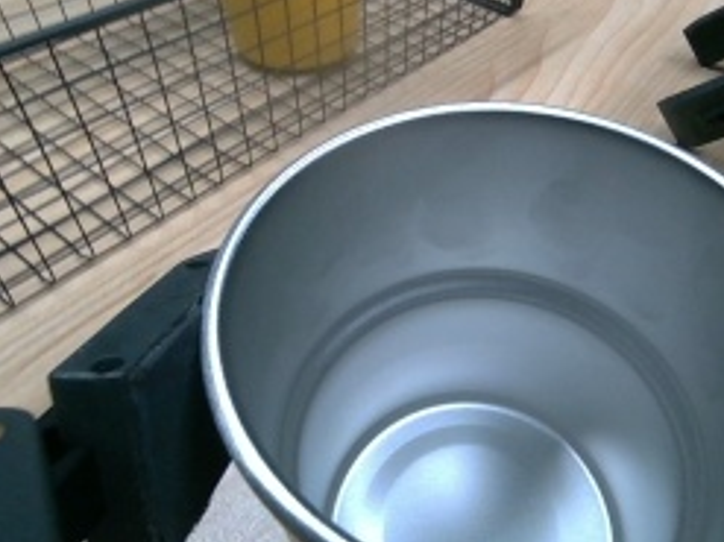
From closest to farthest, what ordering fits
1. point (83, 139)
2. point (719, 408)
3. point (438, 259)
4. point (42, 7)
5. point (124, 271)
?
point (719, 408)
point (438, 259)
point (124, 271)
point (83, 139)
point (42, 7)

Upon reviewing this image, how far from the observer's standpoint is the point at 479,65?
30.9 centimetres

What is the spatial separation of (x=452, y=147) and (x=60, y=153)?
0.221 metres

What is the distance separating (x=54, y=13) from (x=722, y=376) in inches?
14.54

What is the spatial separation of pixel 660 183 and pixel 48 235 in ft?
0.702

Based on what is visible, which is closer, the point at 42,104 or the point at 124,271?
the point at 124,271

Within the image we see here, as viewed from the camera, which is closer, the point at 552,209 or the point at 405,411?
the point at 552,209

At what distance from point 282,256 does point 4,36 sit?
318 millimetres

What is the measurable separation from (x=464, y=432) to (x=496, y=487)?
14mm

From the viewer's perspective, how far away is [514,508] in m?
0.116

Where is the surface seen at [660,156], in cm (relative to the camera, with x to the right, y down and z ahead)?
(4.1, -1.6, 8.3)

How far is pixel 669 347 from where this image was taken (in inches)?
3.66

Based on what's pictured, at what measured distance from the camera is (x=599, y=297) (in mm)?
102

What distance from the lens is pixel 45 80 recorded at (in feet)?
0.999

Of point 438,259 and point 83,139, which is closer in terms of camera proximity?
point 438,259

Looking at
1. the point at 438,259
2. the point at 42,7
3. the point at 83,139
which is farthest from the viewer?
the point at 42,7

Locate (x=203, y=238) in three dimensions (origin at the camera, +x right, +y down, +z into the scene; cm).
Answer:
(-5.4, -1.2, 23.4)

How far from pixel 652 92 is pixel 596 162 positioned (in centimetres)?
24.1

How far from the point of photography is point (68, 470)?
0.223 feet

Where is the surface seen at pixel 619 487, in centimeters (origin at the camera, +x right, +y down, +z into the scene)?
(4.6, 3.8, 10.8)

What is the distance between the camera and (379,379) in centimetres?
12.0

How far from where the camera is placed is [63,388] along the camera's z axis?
0.225 ft

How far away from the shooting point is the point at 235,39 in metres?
0.303
